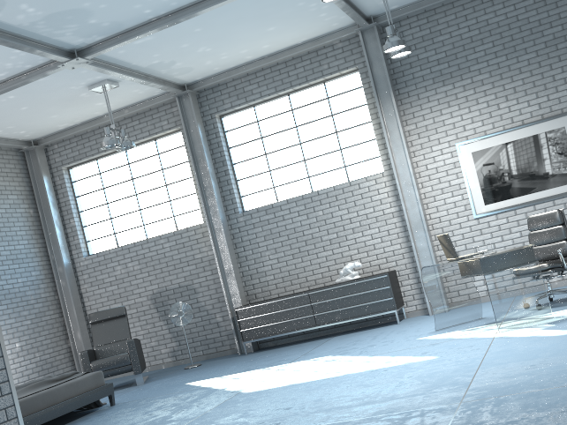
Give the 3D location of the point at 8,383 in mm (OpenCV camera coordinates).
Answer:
(-1576, 983, 4363)

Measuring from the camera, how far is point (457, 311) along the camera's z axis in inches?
339

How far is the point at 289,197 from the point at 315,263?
1054 mm

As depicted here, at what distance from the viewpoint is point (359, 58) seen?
1087cm

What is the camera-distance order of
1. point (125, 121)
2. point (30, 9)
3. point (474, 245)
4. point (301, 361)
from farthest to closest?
point (125, 121) > point (474, 245) > point (301, 361) > point (30, 9)

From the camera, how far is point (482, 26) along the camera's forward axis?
1034 centimetres

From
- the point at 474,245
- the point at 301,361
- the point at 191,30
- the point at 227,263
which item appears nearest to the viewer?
the point at 301,361

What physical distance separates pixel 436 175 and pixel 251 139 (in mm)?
2783

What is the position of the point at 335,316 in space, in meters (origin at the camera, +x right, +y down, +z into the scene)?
(0.69, 1.39, 10.48)

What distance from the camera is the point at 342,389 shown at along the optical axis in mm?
6226

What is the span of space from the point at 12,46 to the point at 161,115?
4.12 metres

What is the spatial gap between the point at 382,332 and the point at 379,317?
3.93 ft

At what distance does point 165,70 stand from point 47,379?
4435 millimetres

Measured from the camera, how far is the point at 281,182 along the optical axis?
452 inches

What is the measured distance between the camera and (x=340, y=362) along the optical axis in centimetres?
781

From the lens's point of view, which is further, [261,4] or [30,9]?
[261,4]

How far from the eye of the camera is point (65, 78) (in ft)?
31.8

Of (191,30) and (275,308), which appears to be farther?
(275,308)

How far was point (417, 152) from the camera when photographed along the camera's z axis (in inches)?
418

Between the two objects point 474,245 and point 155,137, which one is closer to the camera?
point 474,245

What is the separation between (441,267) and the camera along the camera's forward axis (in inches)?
341

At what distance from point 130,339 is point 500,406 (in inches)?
287

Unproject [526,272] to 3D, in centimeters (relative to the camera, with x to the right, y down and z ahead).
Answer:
(228, 56, 746)
